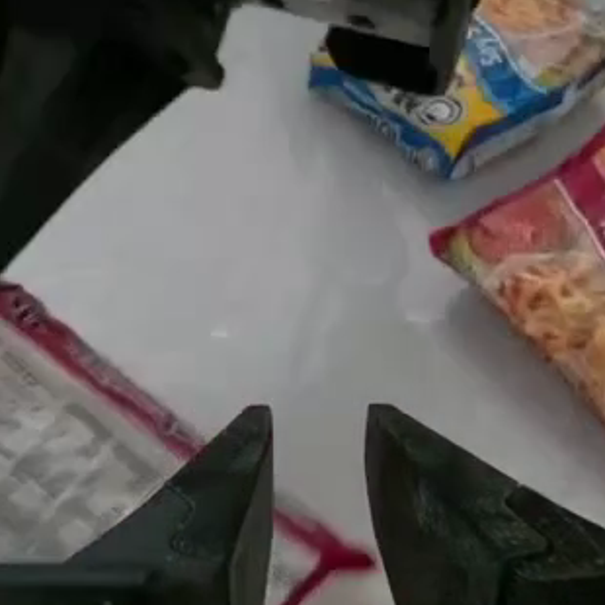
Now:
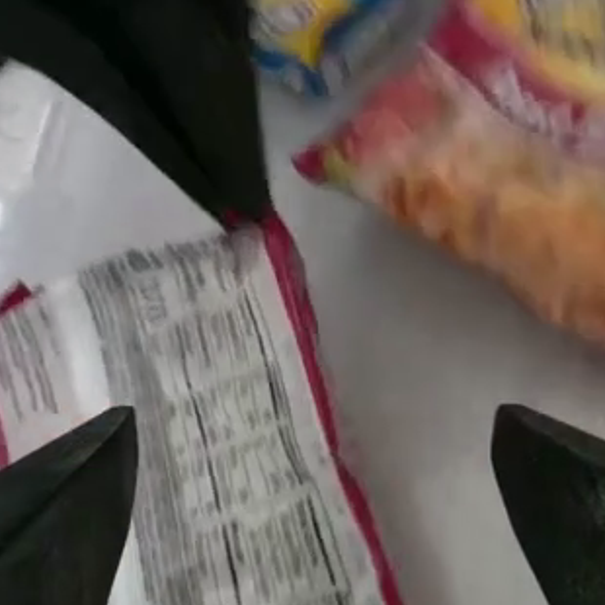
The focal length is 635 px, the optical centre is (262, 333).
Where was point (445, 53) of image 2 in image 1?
[573, 191]
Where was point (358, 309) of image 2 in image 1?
[441, 370]
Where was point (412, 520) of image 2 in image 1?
hidden
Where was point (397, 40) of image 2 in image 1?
[519, 153]
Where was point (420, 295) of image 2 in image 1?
[496, 375]
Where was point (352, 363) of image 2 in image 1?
[427, 413]
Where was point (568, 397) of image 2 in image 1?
[600, 491]
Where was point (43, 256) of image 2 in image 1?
[157, 233]
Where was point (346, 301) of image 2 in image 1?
[432, 360]
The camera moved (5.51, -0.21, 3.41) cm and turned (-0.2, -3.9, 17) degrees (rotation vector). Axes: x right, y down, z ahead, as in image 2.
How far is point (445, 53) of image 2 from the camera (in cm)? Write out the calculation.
Match in image 1: (573, 191)
Lens distortion: small
With the camera's turn undone = (573, 191) rotated by (0.2, 3.9, -17) degrees = (570, 90)
Parallax in x = 570 - 445 = 125 px
Pixels from centre = 570 - 262 = 308 px
Depth = (focal length · move right - pixels from centre · move ahead) / parallax = (635 · 5.51 - 308 · 3.41) / 125 = (3498.85 - 1050.28) / 125 = 2448.57 / 125 = 19.6 cm
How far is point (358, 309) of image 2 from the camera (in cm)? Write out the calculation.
Match in image 1: (441, 370)
Lens distortion: small
With the camera's turn undone = (441, 370) rotated by (0.2, 3.9, -17) degrees = (491, 307)
Parallax in x = 491 - 358 = 133 px
Pixels from centre = 491 - 262 = 229 px
Depth = (focal length · move right - pixels from centre · move ahead) / parallax = (635 · 5.51 - 229 · 3.41) / 133 = (3498.85 - 780.89) / 133 = 2717.96 / 133 = 20.4 cm
